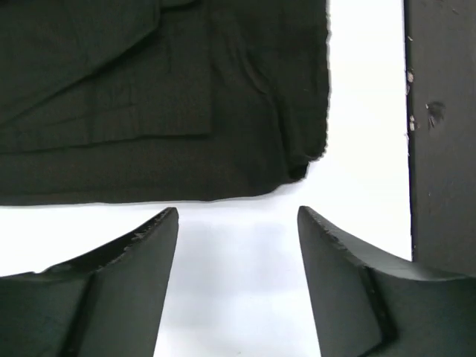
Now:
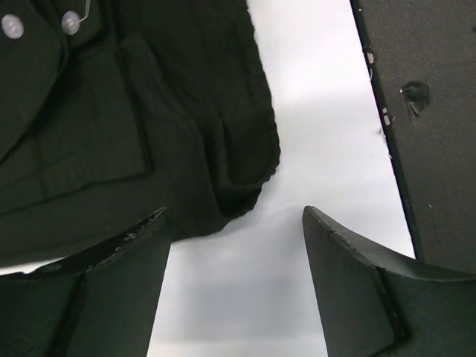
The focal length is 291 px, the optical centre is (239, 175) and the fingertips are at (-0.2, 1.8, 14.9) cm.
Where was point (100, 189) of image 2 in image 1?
[154, 142]
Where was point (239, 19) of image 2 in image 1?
[321, 22]
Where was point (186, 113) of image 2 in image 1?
[265, 89]
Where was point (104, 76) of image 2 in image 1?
[187, 40]
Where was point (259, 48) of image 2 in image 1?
[328, 49]
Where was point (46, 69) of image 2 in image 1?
[131, 20]
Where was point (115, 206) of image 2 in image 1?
[167, 160]
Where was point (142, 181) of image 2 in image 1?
[200, 142]
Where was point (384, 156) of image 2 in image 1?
[404, 153]
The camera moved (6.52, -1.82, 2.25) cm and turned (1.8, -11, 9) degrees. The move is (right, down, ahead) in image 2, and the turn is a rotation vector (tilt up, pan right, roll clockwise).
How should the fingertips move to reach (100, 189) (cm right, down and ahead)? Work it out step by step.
Match in image 1: (154, 142)
Lens distortion: small
Corrected for the turn = (154, 142) rotated by (-1.8, 11, -9) degrees = (209, 161)
Disparity in x = 209 − 100 = 109 px
Pixels from centre = 209 − 239 = -30 px
Depth = (focal length × move right − pixels from centre × move ahead) ÷ disparity = (291 × 6.52 − (-30) × 2.25) ÷ 109 = (1897.32 − (-67.5)) ÷ 109 = 1964.82 ÷ 109 = 18.0 cm
Right of the camera = (x − centre x) × depth ÷ focal length = (100 − 239) × 18.0 ÷ 291 = -8.6 cm
Down from the camera = (y − centre y) × depth ÷ focal length = (189 − 175) × 18.0 ÷ 291 = 0.9 cm
From the fingertips = (right, down, depth) − fingertips = (-8.6, 0.9, 18.0) − (-0.2, 1.8, 14.9) = (-8.4, -0.9, 3.1) cm
Would the fingertips close on that exact spot? no
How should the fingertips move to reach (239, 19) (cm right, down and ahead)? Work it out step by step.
Match in image 1: (321, 22)
Lens distortion: small
Corrected for the turn = (321, 22) rotated by (-1.8, 11, -9) degrees = (357, 8)
Disparity in x = 357 − 239 = 118 px
Pixels from centre = 357 − 239 = 118 px
Depth = (focal length × move right − pixels from centre × move ahead) ÷ disparity = (291 × 6.52 − 118 × 2.25) ÷ 118 = (1897.32 − 265.5) ÷ 118 = 1631.82 ÷ 118 = 13.8 cm
Right of the camera = (x − centre x) × depth ÷ focal length = (239 − 239) × 13.8 ÷ 291 = 0.0 cm
Down from the camera = (y − centre y) × depth ÷ focal length = (19 − 175) × 13.8 ÷ 291 = -7.4 cm
From the fingertips = (right, down, depth) − fingertips = (0.0, -7.4, 13.8) − (-0.2, 1.8, 14.9) = (0.2, -9.2, -1.1) cm
Would the fingertips close on that exact spot? no
